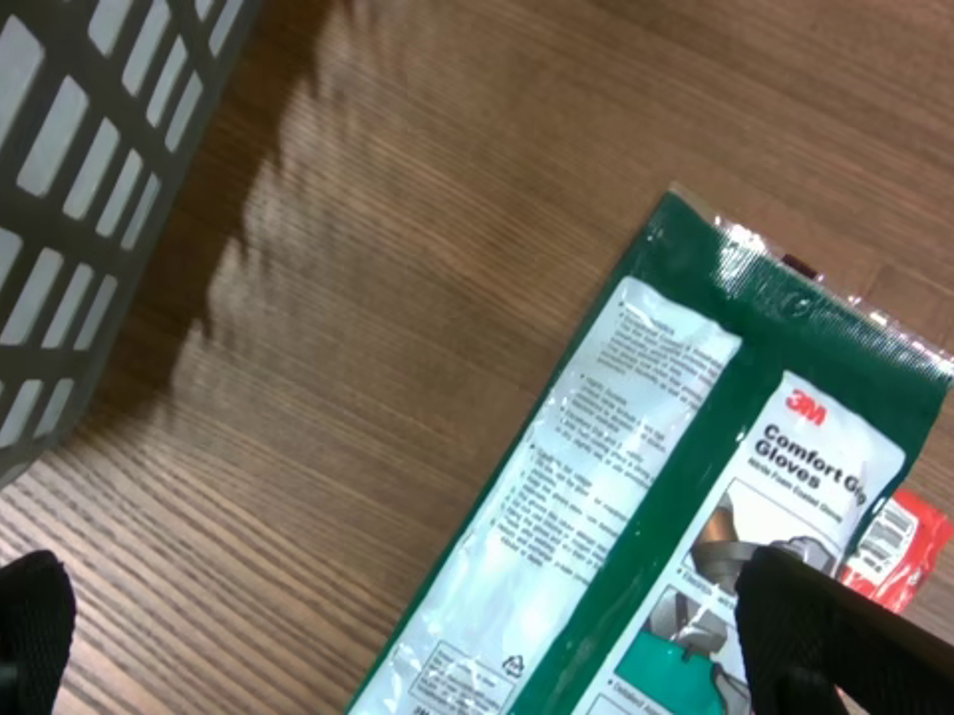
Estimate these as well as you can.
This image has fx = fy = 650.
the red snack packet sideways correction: right 0.188m
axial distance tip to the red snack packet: 0.118m
